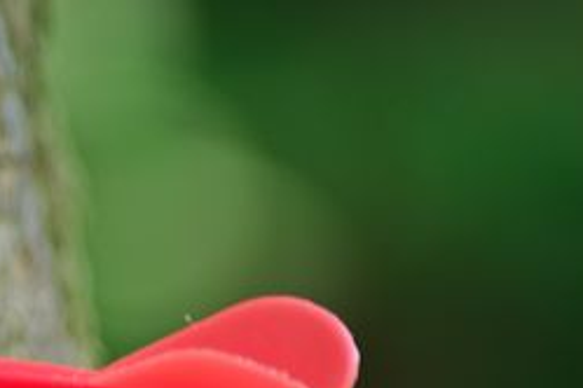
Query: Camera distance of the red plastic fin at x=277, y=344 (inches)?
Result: 17.3 inches
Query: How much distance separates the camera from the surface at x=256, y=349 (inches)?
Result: 17.4 inches
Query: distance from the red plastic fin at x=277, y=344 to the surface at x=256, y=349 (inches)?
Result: 0.2 inches
